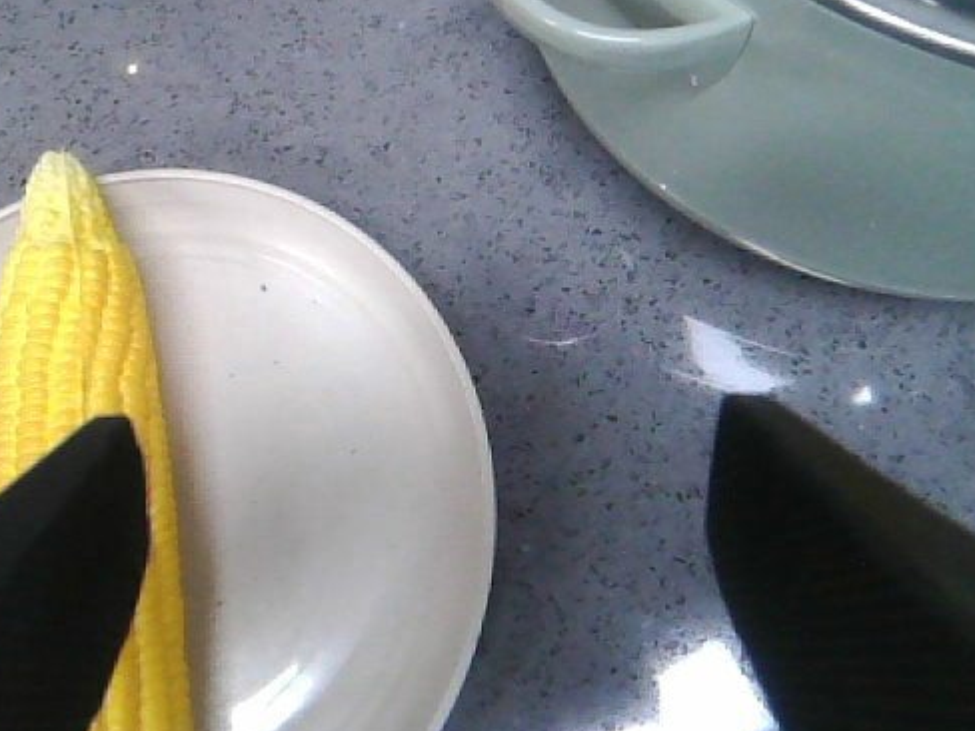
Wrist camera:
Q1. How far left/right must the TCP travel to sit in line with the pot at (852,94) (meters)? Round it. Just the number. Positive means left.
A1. -0.09

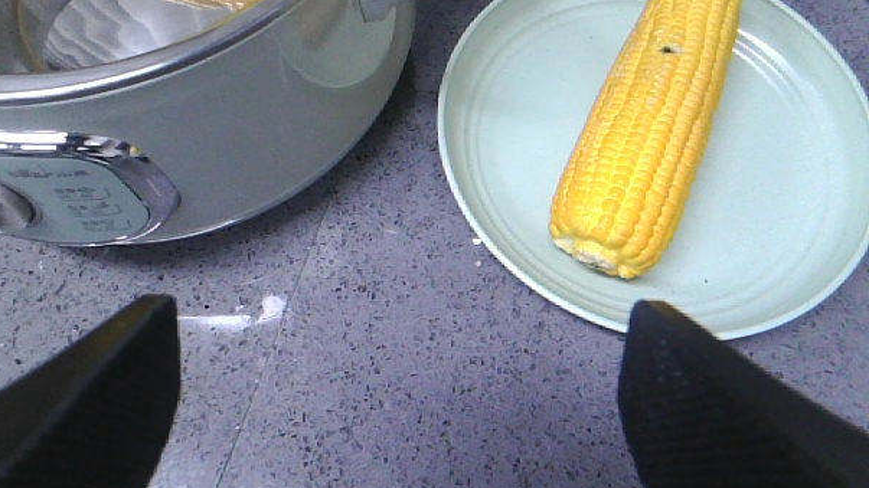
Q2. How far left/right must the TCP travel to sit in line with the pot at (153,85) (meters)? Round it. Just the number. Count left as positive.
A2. +0.08

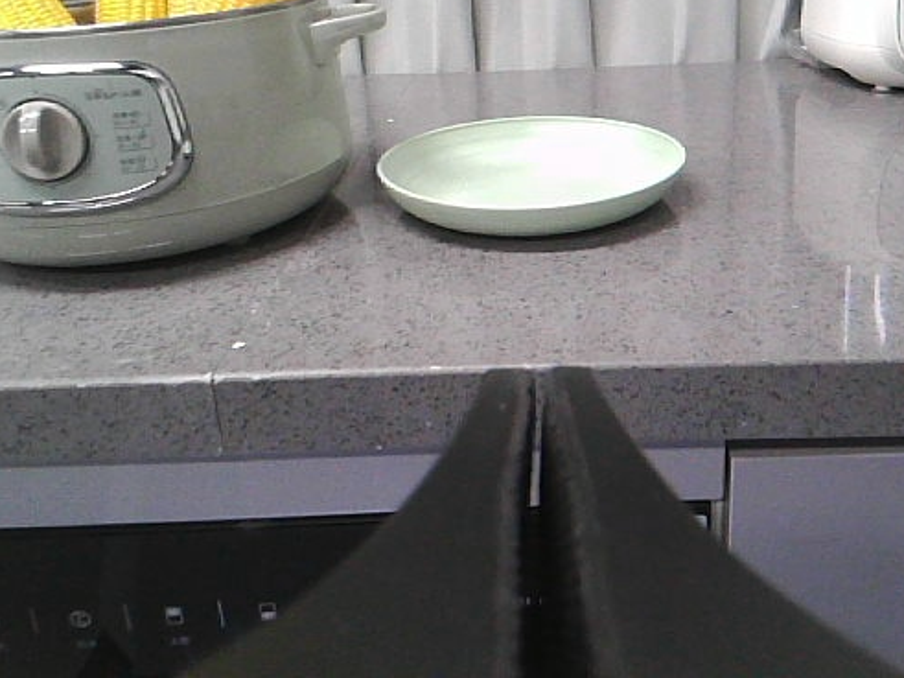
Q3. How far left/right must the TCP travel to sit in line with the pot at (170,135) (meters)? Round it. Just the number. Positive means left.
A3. +0.18

